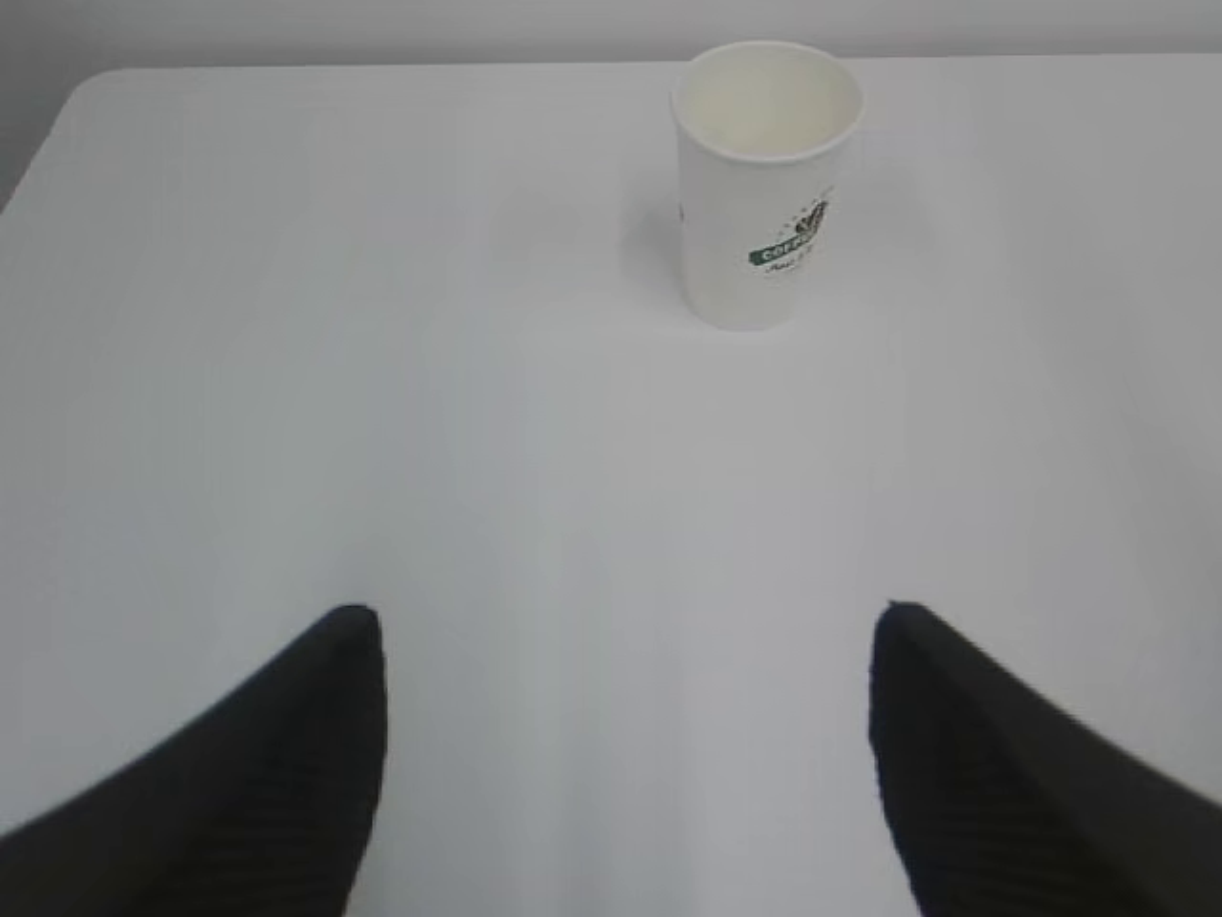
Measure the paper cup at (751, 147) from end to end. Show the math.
Physical size ~ 13.0 cm
Opposite edges: (695, 310), (788, 43)
Apparent size = sqrt((788 - 695)**2 + (310 - 43)**2) = 283 px
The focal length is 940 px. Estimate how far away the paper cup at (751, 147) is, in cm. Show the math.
Distance from the camera = focal length * physical size / apparent size = 940 * 13.0 / 283 = 43.2 cm
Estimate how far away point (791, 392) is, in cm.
45.2
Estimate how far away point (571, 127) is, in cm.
58.4
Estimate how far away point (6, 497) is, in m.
0.417
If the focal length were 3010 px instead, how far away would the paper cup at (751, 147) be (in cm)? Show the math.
Distance from the camera = focal length * physical size / apparent size = 3010 * 13.0 / 283 = 138.3 cm
